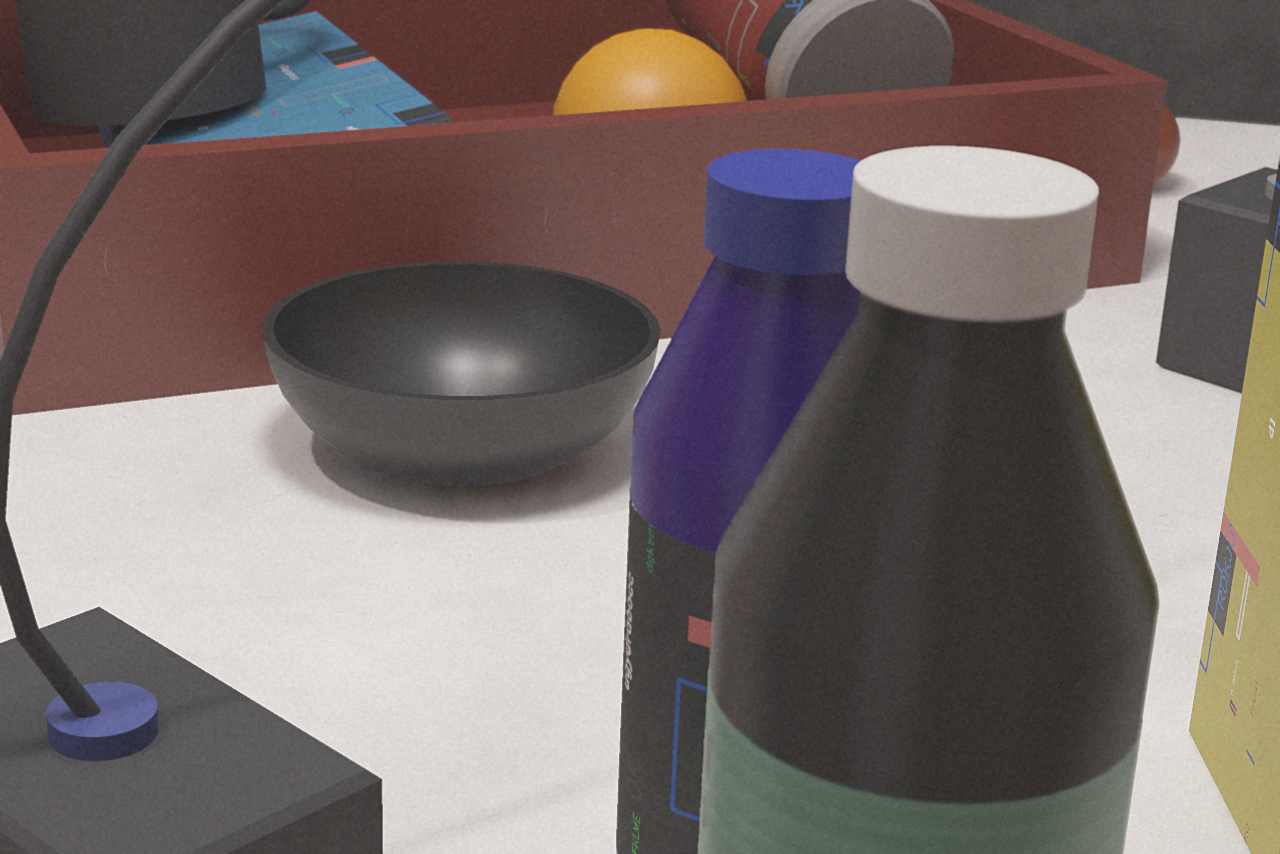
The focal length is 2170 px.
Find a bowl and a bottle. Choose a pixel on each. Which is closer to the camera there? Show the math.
Bowl: at (461, 354), depth ≈ 65.8 cm
Bottle: at (937, 550), depth ≈ 26.3 cm
Comparison: 26.3 < 65.8
Closer: bottle
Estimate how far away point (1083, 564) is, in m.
0.27
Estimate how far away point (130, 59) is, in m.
0.73
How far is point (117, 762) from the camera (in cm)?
38.5
